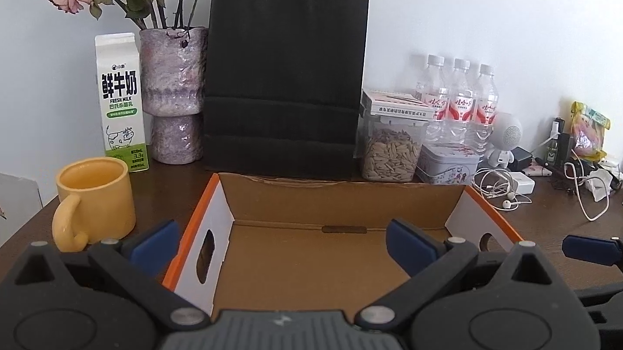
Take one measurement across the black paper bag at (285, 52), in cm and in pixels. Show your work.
Physical size ≈ 24.7 cm
Edge pixels: (207, 45), (363, 59)
Apparent size = √((363 - 207)² + (59 - 45)²) = 157 px
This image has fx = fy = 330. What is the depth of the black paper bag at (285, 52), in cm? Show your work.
Depth = focal length × physical size / apparent size = 330 × 24.7 / 157 = 51.9 cm
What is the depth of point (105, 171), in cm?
37.5
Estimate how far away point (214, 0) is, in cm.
47.5
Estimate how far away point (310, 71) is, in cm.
49.8
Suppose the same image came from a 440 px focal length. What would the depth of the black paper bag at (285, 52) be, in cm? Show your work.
Depth = focal length × physical size / apparent size = 440 × 24.7 / 157 = 69.2 cm
